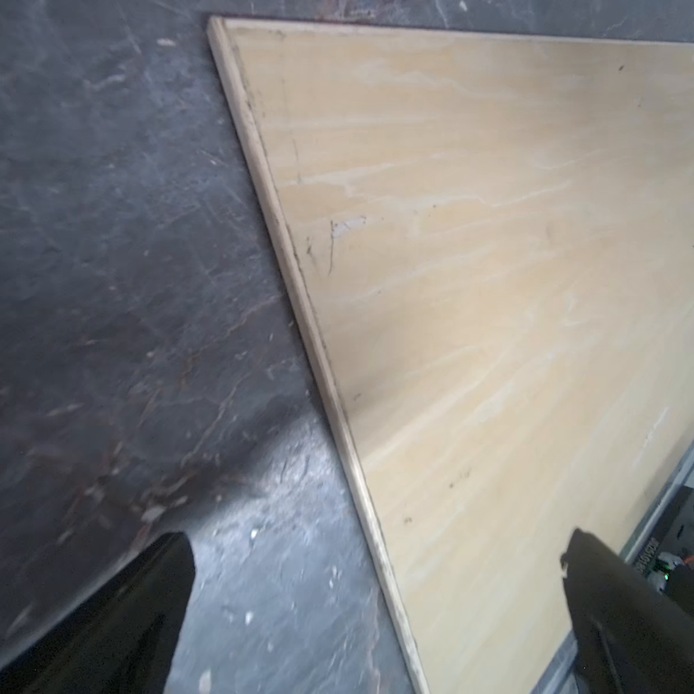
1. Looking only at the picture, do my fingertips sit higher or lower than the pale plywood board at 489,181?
The fingertips are lower in the picture.
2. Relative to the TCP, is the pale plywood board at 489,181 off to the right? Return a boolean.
true
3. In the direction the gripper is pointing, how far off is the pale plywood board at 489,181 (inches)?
The pale plywood board at 489,181 is 4.6 inches ahead.
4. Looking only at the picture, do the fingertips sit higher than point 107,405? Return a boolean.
False.
